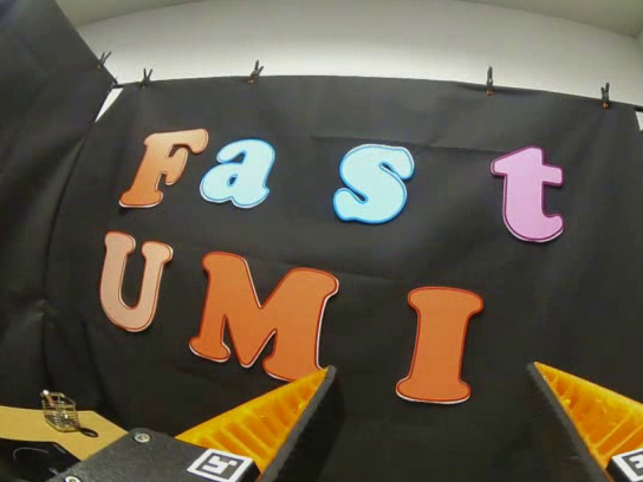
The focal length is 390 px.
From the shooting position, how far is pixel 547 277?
2.303 feet

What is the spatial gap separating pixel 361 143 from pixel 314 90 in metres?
0.307

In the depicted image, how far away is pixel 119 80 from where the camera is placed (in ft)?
4.798

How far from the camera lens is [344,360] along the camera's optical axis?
764 millimetres

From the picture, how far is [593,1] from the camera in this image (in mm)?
1481

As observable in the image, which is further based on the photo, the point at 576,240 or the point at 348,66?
the point at 348,66

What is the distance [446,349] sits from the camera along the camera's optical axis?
2.361 ft

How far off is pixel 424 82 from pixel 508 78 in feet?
0.977

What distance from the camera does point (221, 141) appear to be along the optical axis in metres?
1.068

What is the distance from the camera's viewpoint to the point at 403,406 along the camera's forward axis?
0.712 metres

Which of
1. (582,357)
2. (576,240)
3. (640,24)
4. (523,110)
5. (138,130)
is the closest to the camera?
(582,357)

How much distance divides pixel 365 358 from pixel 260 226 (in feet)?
1.375

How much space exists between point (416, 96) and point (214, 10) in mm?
2275

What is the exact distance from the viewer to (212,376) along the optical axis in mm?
837

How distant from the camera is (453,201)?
2.614ft

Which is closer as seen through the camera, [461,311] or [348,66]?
[461,311]

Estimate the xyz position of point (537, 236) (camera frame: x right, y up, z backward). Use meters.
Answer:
(0.461, 0.003, -0.725)

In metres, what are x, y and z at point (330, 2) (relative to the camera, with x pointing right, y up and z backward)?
(-0.061, 1.777, -2.092)

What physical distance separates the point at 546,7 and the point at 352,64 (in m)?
1.424

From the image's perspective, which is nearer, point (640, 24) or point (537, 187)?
point (537, 187)

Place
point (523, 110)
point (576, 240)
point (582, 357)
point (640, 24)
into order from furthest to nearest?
point (640, 24) > point (523, 110) > point (576, 240) > point (582, 357)

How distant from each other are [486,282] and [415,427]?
1.267 ft

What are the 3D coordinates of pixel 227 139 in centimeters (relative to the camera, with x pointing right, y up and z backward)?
(-29.0, 32.2, -106.5)
